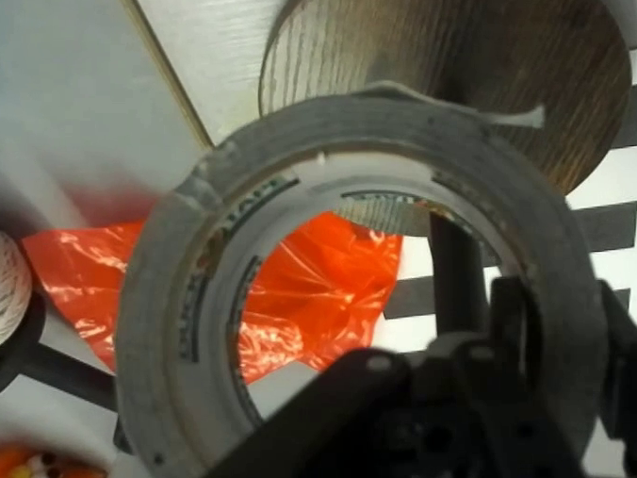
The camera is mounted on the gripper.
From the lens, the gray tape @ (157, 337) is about 15.5 cm away.
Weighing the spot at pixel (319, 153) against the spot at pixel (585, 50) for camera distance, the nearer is the spot at pixel (319, 153).
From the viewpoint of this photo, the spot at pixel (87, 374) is 45.8 cm away.
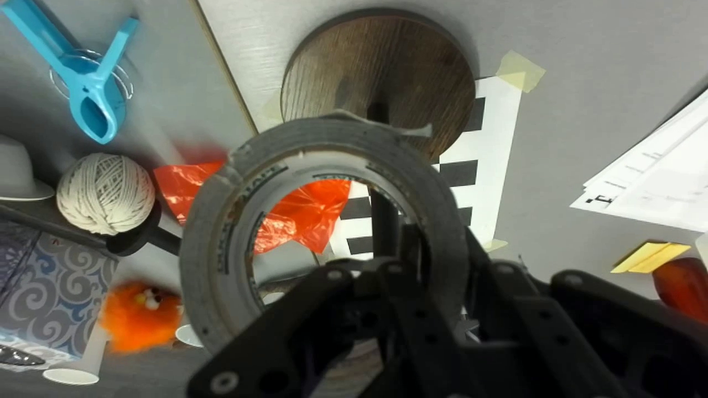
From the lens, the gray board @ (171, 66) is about 33.4 cm away.
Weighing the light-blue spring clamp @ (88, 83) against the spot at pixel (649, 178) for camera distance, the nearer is the light-blue spring clamp @ (88, 83).
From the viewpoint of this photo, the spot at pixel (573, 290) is 11.4 cm away.
